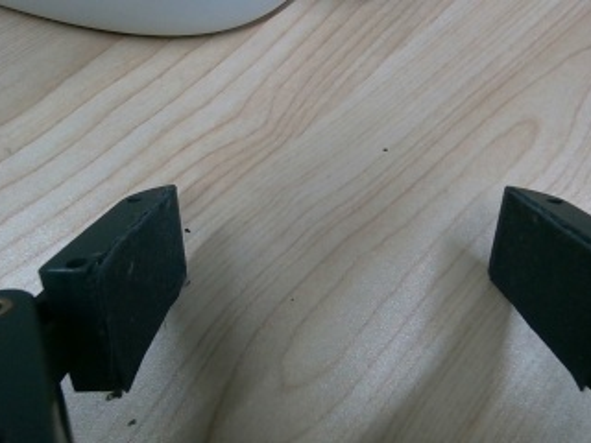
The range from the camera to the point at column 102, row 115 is 12 cm.
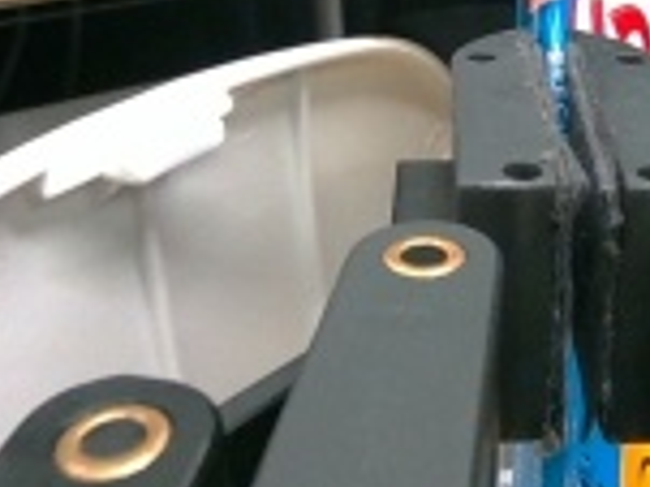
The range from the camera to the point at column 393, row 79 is 17 cm.
